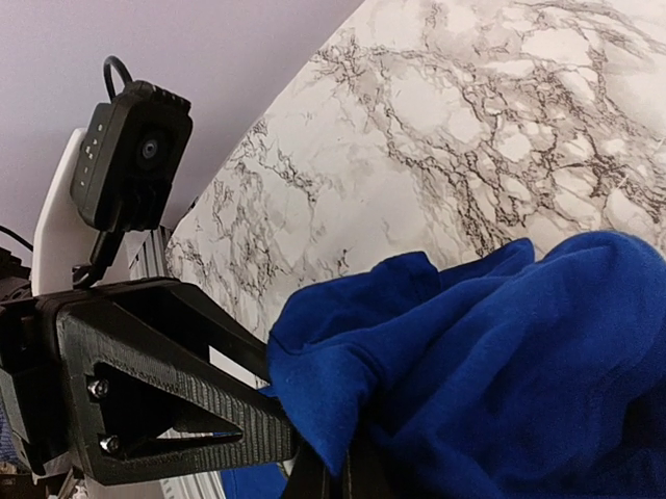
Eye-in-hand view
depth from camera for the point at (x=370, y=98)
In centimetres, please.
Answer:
31.0 cm.
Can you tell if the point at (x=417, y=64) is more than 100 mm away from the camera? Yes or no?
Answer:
Yes.
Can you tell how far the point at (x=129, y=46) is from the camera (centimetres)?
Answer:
35.5 cm.
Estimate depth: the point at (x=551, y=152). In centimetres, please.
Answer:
19.0 cm.
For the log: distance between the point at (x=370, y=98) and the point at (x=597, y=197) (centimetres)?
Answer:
21.5 cm.
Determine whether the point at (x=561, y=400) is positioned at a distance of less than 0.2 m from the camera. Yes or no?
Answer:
Yes.
